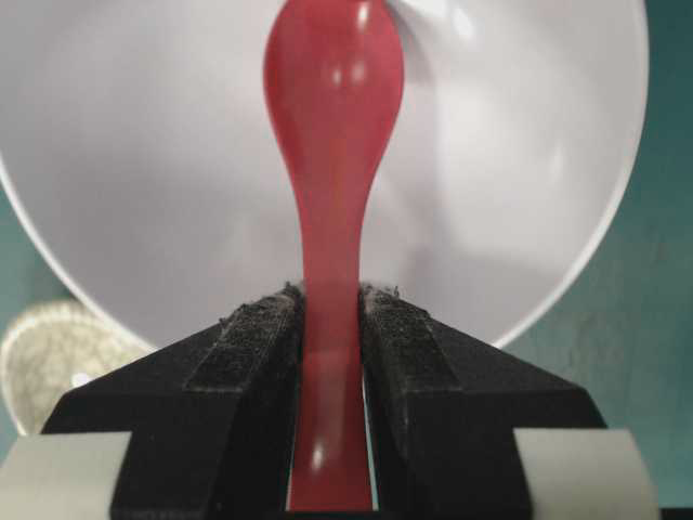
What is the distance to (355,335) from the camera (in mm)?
156

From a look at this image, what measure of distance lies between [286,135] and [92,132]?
59 mm

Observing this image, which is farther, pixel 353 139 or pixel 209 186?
pixel 209 186

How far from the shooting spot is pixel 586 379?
0.266m

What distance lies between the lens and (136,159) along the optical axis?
0.201 m

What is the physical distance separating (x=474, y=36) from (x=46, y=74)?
0.382 ft

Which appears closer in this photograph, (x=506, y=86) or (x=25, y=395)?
(x=506, y=86)

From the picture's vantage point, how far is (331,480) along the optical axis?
147 mm

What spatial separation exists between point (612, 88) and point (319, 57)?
0.226 ft

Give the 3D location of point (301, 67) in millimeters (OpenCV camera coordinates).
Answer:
(-10, -48, 167)

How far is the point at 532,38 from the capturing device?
0.616 feet

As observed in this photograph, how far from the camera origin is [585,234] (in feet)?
0.565

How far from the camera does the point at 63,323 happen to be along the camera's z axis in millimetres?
244

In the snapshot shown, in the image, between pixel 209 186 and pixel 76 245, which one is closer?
pixel 76 245

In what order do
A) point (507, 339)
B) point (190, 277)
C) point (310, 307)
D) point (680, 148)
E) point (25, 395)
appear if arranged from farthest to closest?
point (25, 395) > point (680, 148) > point (190, 277) > point (507, 339) > point (310, 307)

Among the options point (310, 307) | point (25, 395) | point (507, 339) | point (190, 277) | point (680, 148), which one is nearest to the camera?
point (310, 307)

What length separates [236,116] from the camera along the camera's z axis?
217 millimetres

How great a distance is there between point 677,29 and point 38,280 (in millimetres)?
233

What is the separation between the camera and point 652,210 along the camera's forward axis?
23.6cm

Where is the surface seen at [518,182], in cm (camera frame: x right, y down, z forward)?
(4.9, -2.4, 19.5)

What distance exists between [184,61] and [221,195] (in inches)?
1.60

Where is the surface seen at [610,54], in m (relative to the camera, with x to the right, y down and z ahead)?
(0.062, -0.050, 0.162)
